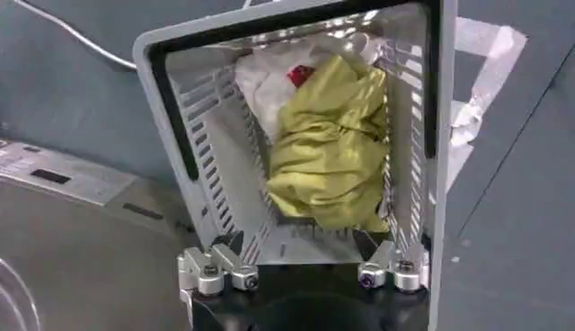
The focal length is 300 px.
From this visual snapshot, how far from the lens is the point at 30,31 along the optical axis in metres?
0.545

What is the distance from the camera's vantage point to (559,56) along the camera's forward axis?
1.328 ft

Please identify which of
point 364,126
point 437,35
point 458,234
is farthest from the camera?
point 458,234

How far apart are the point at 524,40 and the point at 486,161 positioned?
17.7 cm

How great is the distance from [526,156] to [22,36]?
89.8cm

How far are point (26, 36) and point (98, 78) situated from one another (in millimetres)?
147

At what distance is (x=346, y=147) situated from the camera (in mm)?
385

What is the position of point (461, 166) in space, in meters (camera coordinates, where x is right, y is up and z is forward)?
(0.282, 0.004, 0.481)

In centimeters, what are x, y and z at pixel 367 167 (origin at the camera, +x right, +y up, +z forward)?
(10.6, 0.2, 39.7)

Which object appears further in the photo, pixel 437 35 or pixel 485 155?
pixel 485 155

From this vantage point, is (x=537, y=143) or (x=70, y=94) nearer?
(x=537, y=143)

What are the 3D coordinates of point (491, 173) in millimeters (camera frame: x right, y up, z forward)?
(329, -6, 476)

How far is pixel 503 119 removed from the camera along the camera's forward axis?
1.464 ft

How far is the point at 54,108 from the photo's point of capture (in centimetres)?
59.4

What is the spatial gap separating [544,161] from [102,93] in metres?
0.771

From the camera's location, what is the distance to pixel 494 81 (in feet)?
1.407

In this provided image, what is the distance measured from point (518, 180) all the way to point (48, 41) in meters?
0.854

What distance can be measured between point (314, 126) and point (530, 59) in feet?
1.055

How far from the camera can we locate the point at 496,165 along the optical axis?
1.545 ft

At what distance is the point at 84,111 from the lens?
587 millimetres

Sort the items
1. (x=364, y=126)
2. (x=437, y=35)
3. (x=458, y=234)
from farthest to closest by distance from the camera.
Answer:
1. (x=458, y=234)
2. (x=364, y=126)
3. (x=437, y=35)

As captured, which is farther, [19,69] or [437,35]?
[19,69]

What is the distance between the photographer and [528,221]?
49.0 centimetres
